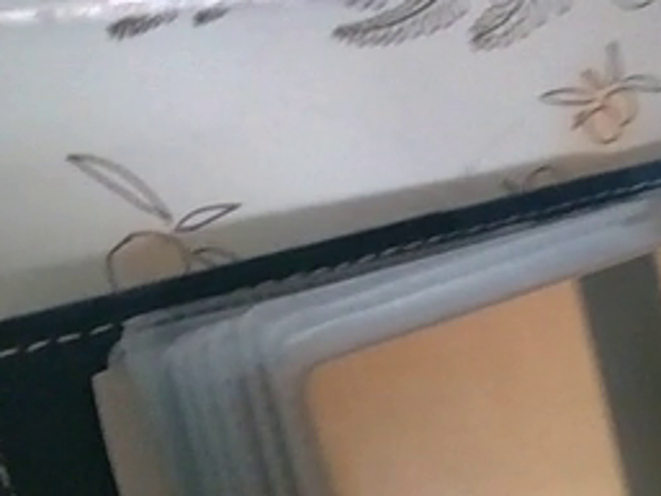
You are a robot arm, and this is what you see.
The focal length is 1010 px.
1. distance from camera to the surface at (178, 194)? Roughly is fine. Reply in plain English.
From the lens, the surface at (178, 194) is about 0.11 m away.
2. distance from camera to the surface at (153, 8)? Roughly is fine. Reply in plain English.
From the lens, the surface at (153, 8) is about 0.11 m away.
3. distance from camera to the tan credit card @ (464, 466)? Roughly is fine. Reply in plain English.
From the lens, the tan credit card @ (464, 466) is about 0.11 m away.
4. distance from camera to the surface at (587, 93)? Roughly is fine. Reply in plain English.
From the lens, the surface at (587, 93) is about 0.13 m away.
5. distance from camera to the surface at (45, 44)? Roughly is fine. Reply in plain English.
From the lens, the surface at (45, 44) is about 0.11 m away.
